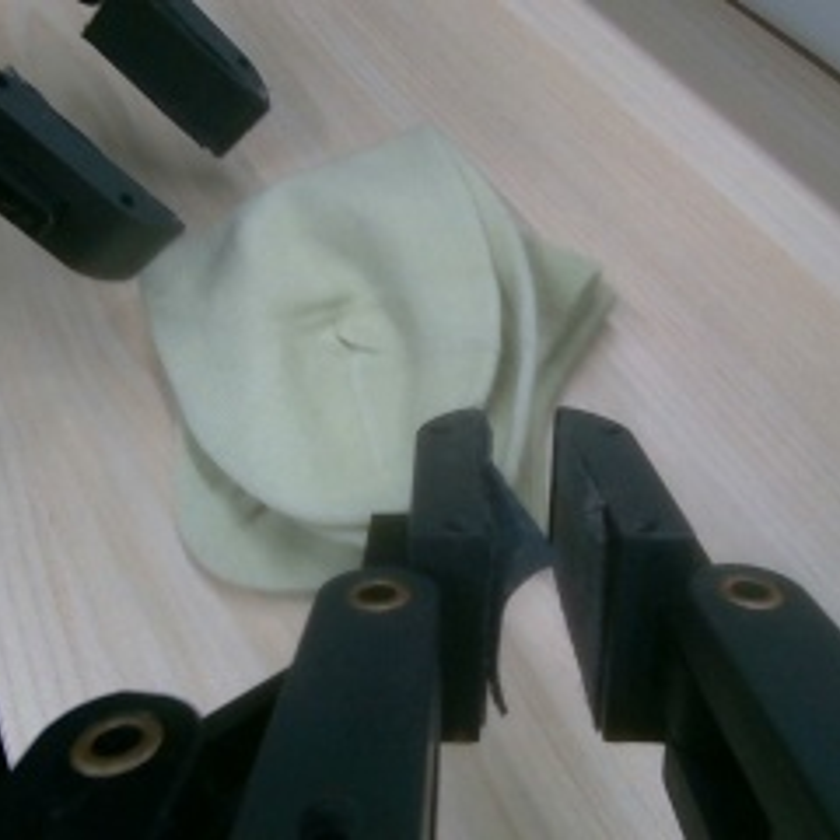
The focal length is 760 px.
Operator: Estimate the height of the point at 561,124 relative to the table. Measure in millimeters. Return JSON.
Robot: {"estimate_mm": 0}
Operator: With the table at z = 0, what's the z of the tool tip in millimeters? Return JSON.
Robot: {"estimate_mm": 41}
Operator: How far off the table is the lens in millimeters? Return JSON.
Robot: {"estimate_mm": 144}
